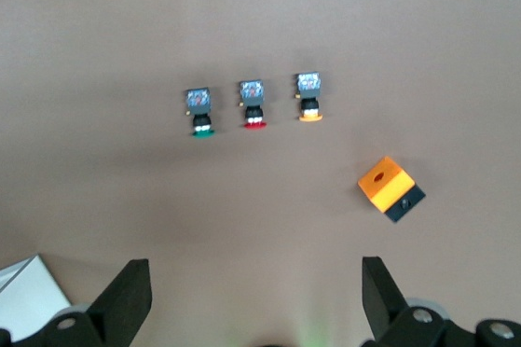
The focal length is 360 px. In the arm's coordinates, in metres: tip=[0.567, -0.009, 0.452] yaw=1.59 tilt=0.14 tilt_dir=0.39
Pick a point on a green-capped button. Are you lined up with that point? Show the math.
Green-capped button: at (201, 111)
Where the gripper would land: (257, 106)
Gap right in the picture ≈ -0.087 m
Gap up in the picture ≈ -0.005 m
Picture right, in the arm's axes = (cos(yaw), sin(yaw)) = (cos(1.59), sin(1.59)) = (-0.019, 1.000)
Picture up, in the arm's axes = (-sin(yaw), cos(yaw)) = (-1.000, -0.019)
Move = gap right × picture right + gap up × picture up = -0.087 × (-0.019, 1.000) + (-0.005) × (-1.000, -0.019) = (0.007, -0.087) m
Target = tip + move = (0.567, -0.009) + (0.007, -0.087) = (0.574, -0.096) m
Distance to move = √(0.007² + (-0.087)²) = 0.087 m
Lined up (within 0.02 m)? 0.087 ≥ 0.02, so no
